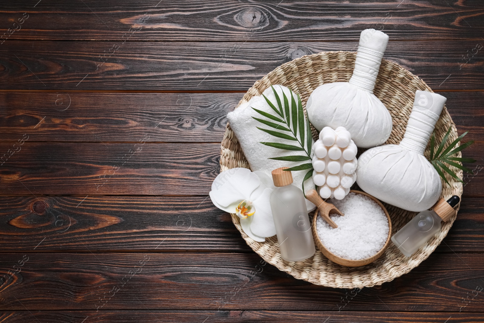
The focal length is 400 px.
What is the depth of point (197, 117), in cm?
73.6
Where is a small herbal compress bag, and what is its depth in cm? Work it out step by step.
Pixel: (405, 161)
Endpoints: (388, 203), (433, 93)
Size in the image = √((433 − 388)² + (203 − 93)²) = 119 px
Real size ≈ 18.0 cm
Distance = focal length × real size / size in the image = 400 × 18.0 / 119 = 60.5 cm
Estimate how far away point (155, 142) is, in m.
0.73
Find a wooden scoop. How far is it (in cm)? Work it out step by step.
Pixel: (323, 207)
Endpoints: (308, 191), (337, 226)
Size in the image = √((337 − 308)² + (226 − 191)²) = 45 px
Real size ≈ 7.2 cm
Distance = focal length × real size / size in the image = 400 × 7.2 / 45 = 64.0 cm
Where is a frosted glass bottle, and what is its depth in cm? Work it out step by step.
Pixel: (291, 218)
Endpoints: (279, 168), (299, 260)
Size in the image = √((299 − 279)² + (260 − 168)²) = 94 px
Real size ≈ 14.8 cm
Distance = focal length × real size / size in the image = 400 × 14.8 / 94 = 63.0 cm
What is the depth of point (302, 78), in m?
0.69
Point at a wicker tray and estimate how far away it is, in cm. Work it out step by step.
Pixel: (400, 111)
Endpoints: (338, 51), (358, 285)
Size in the image = √((358 − 338)² + (285 − 51)²) = 235 px
Real size ≈ 38.9 cm
Distance = focal length × real size / size in the image = 400 × 38.9 / 235 = 66.2 cm
